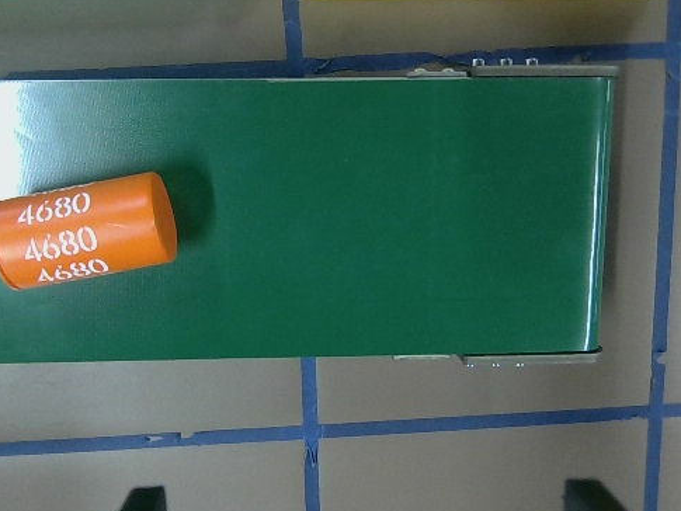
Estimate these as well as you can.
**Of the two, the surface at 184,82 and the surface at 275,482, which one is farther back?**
surface at 275,482

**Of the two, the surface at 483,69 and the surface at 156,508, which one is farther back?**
surface at 483,69

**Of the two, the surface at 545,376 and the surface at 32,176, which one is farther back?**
surface at 545,376

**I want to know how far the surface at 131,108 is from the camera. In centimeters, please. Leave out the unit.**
33.5

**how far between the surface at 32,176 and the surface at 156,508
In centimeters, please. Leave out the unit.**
25.7

